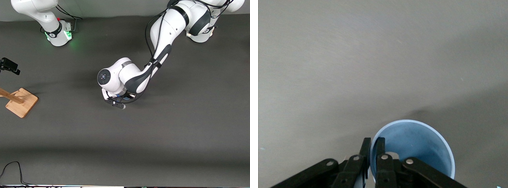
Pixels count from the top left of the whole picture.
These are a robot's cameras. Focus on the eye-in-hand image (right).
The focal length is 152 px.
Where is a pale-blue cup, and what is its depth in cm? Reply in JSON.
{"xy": [414, 143], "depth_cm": 17.8}
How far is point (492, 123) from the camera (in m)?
0.185
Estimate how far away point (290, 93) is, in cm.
24.3
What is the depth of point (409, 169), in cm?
10.4
